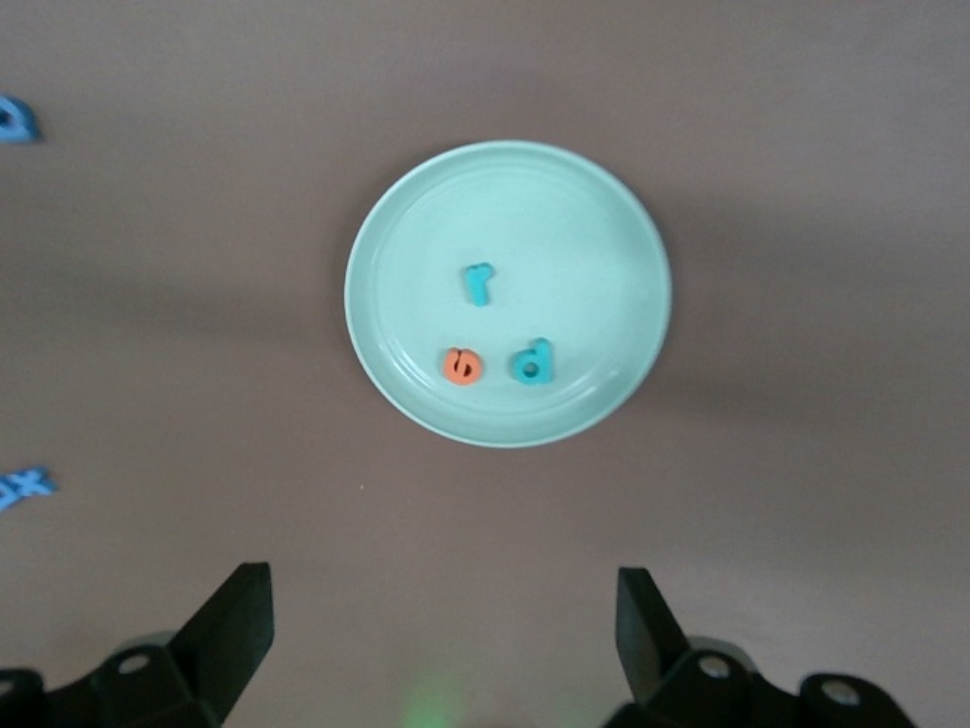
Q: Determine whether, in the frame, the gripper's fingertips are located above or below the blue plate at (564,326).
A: below
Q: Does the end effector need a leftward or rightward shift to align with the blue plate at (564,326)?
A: right
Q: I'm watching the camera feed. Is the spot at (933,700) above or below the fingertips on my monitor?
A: below
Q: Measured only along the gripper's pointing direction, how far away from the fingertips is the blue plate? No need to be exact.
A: about 232 millimeters
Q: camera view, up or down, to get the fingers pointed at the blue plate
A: up
